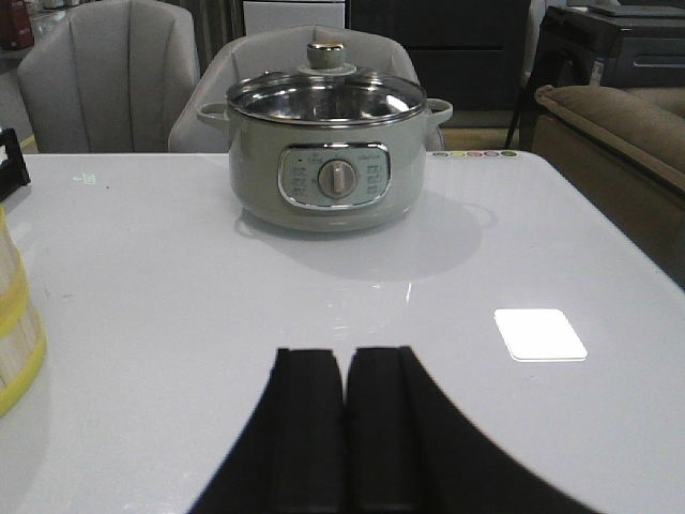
Prompt: in the picture how much farther away the spot at pixel column 318, row 187 is than the spot at pixel column 18, row 297
1. 408 mm
2. 92 mm
3. 248 mm
4. 151 mm
Response: 4

Prompt: Estimate depth: the spot at pixel column 105, row 120.
1. 1468 mm
2. 2471 mm
Response: 1

Prompt: How far does the spot at pixel column 392, row 483 lie from the point of view of this shot?
1. 53 mm
2. 34 mm
3. 84 mm
Response: 3

Prompt: The spot at pixel column 545, row 129 — depth?
1. 1624 mm
2. 2825 mm
Response: 1

